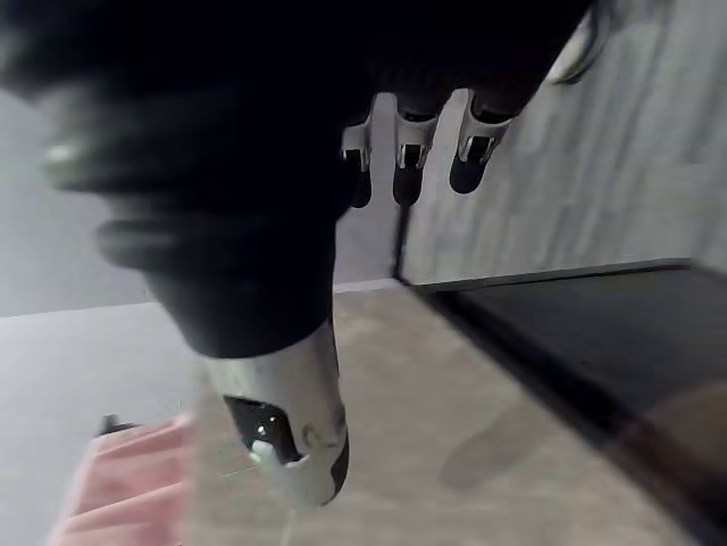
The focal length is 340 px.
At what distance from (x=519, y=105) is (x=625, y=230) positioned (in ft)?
2.397

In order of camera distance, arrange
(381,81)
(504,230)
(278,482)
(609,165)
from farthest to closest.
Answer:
(504,230) → (609,165) → (278,482) → (381,81)

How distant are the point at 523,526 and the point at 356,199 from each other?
16.5 centimetres

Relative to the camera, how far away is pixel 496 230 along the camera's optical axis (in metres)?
0.946

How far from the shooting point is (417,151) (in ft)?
0.549

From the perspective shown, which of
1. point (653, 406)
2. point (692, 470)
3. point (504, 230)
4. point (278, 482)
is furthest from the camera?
point (504, 230)

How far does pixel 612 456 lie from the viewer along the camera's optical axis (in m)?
0.172

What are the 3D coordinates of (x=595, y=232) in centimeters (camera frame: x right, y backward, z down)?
(50.5, -71.6, -10.9)

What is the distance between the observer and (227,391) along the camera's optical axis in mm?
81

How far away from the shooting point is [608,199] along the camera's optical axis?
2.252ft

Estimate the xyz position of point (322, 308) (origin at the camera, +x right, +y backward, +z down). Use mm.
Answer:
(-7, -75, 5)

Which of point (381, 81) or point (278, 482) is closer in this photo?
point (381, 81)

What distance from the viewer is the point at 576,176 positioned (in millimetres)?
741

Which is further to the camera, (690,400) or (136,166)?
(690,400)

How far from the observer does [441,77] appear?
0.257 feet

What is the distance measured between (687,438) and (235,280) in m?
0.248

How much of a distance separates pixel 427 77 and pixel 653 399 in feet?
0.813

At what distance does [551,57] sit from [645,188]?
2.412 feet

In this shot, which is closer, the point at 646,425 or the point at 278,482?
the point at 278,482

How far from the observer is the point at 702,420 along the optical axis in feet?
0.642

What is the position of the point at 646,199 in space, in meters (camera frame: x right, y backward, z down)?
(0.534, -0.623, -0.155)

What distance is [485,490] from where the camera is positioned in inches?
6.26

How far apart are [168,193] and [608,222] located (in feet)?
2.772
